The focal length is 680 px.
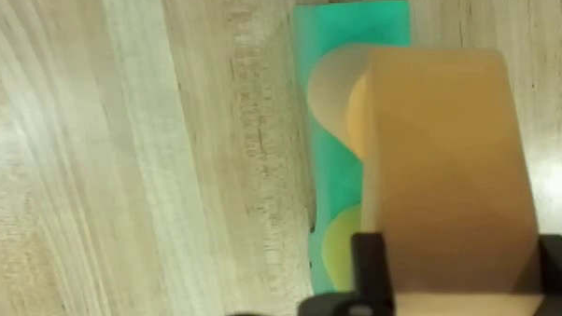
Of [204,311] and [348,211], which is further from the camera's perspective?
[204,311]

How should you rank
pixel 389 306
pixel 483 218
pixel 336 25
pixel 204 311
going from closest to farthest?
pixel 389 306 < pixel 483 218 < pixel 336 25 < pixel 204 311

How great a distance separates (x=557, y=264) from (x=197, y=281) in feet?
0.819

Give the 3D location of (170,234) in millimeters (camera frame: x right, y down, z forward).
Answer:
(-57, 40, 360)

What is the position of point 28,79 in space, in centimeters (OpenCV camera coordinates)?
(-11.8, -3.6, 33.6)

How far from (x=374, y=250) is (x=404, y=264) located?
1.0 cm

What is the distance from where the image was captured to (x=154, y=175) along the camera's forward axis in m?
0.352

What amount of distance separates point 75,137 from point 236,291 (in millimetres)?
115

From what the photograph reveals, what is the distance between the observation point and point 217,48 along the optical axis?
343 millimetres

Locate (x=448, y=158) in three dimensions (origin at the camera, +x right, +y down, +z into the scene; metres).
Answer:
(0.043, 0.000, 0.173)

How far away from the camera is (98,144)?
34.6cm

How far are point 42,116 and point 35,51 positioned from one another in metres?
0.031

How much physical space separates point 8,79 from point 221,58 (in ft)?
0.324

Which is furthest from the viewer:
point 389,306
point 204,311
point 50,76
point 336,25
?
point 204,311

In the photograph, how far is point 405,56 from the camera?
19.6 cm

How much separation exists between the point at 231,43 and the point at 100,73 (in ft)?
0.209

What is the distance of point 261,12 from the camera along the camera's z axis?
34.1cm

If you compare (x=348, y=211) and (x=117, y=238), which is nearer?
(x=348, y=211)

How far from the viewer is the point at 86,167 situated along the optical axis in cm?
34.8

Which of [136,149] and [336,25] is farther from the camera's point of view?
[136,149]

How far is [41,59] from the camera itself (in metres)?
0.335

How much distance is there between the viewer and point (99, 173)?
0.349 metres

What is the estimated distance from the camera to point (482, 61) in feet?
0.639
